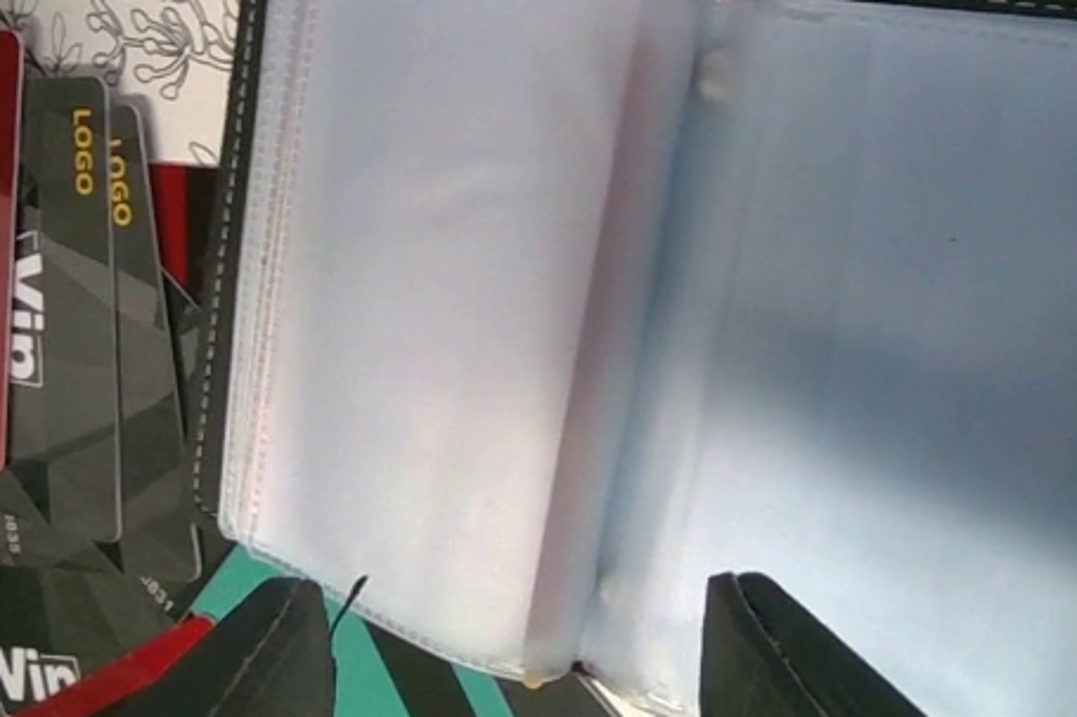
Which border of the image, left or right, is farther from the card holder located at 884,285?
left
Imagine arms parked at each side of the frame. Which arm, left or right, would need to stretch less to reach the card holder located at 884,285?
right
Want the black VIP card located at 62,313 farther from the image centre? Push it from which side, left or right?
right
